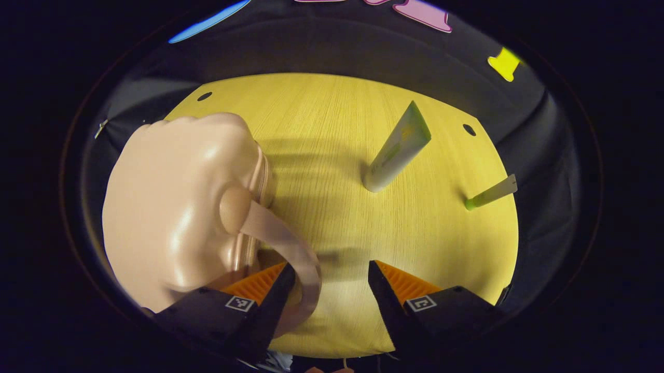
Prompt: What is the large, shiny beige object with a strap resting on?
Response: It is resting on a yellow wood-grain table.

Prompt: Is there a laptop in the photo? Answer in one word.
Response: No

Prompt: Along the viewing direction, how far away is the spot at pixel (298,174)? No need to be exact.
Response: 24 centimeters

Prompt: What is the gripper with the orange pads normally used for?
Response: It is normally used for grasping and picking up objects.

